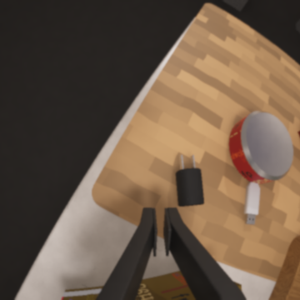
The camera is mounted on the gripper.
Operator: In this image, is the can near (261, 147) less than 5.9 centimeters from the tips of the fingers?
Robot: no
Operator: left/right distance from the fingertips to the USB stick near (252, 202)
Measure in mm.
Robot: Roughly 113 millimeters to the right for the USB stick near (252, 202).
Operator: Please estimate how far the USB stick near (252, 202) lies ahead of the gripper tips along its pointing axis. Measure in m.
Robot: The USB stick near (252, 202) is 0.064 meters ahead.
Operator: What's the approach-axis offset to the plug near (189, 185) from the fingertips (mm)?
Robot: Still 48 millimeters.
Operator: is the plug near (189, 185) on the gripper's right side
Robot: yes
